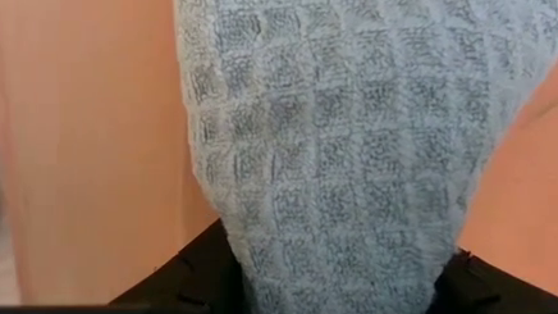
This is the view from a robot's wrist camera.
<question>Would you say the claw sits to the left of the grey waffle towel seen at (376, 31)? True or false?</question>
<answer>true</answer>
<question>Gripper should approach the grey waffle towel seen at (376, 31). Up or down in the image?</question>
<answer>up</answer>
